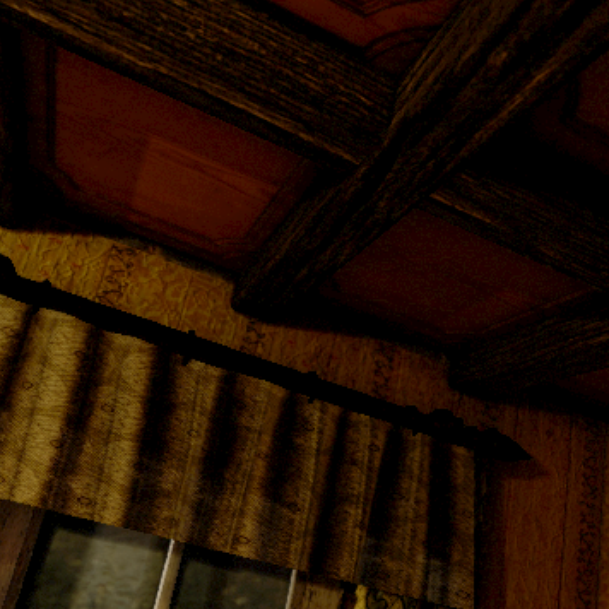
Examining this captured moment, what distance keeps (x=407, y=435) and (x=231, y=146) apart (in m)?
0.96

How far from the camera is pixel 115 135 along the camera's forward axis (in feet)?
4.41

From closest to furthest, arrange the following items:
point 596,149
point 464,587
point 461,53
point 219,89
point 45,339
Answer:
point 461,53 < point 219,89 < point 596,149 < point 45,339 < point 464,587

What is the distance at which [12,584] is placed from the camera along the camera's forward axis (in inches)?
49.7

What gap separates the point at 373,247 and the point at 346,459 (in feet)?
1.97

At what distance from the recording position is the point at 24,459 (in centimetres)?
116

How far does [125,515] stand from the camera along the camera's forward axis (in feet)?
4.07

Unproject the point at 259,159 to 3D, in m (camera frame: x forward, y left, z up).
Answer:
(1.34, 0.11, 0.32)

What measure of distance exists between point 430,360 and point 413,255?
0.61 metres

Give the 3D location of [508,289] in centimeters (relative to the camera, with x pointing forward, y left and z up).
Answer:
(166, -56, 2)

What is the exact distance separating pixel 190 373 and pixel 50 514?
57cm

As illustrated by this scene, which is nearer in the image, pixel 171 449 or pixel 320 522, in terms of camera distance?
pixel 171 449

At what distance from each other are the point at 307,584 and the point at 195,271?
1.05m

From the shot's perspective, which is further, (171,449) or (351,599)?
(351,599)

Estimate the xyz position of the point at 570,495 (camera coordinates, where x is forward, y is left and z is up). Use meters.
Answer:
(2.14, -1.00, -0.74)

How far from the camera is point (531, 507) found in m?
2.05

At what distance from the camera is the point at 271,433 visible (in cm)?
149

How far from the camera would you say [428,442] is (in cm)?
170

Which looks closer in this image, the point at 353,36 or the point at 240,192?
the point at 353,36

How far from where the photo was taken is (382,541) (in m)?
1.54

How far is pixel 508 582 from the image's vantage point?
190 centimetres

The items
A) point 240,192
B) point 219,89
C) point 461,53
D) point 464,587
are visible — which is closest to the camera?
point 461,53

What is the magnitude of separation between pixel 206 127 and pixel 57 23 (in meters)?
0.38
